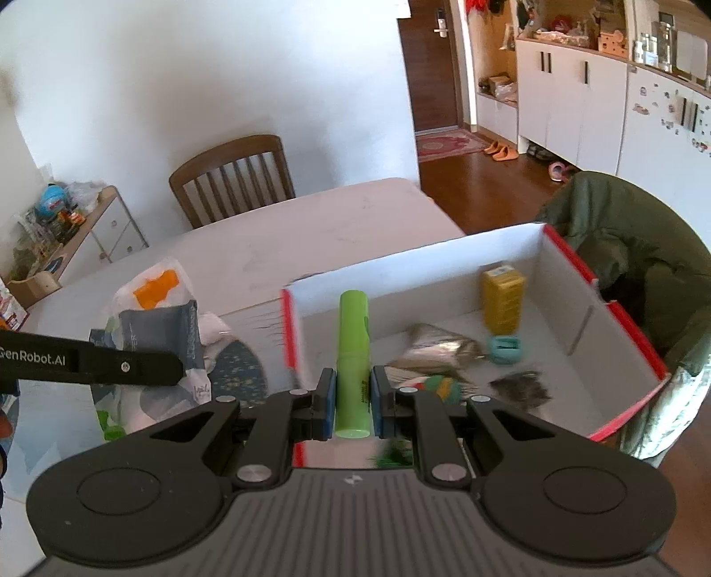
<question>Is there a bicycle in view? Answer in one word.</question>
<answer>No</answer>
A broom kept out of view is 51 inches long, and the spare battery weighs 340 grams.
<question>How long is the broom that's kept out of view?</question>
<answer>The broom is 51 inches long.</answer>
<question>Is the lime-green plastic tube at (353, 360) farther from the camera than point (146, 180)? Answer in JSON.</question>
<answer>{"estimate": false}</answer>
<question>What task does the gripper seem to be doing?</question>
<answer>Moving a held item into or out of a box</answer>
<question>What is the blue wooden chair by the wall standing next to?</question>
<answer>The chair is brown, not blue; it's next to the table.</answer>
